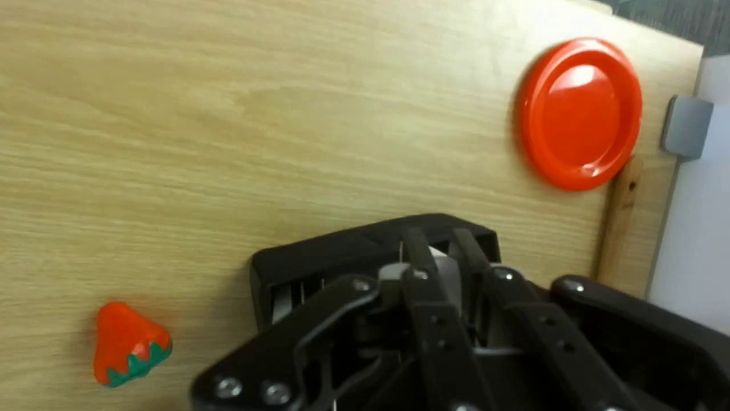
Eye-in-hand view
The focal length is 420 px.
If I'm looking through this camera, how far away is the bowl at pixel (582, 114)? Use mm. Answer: 374 mm.
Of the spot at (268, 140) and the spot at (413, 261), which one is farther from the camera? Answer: It would be the spot at (268, 140).
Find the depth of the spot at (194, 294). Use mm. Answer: I'd say 291 mm.
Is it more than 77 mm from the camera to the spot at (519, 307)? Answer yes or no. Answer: Yes.
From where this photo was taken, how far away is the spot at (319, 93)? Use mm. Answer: Close to 297 mm.
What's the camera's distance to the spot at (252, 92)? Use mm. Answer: I'd say 283 mm.
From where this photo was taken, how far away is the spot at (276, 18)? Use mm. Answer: The spot at (276, 18) sits about 280 mm away.
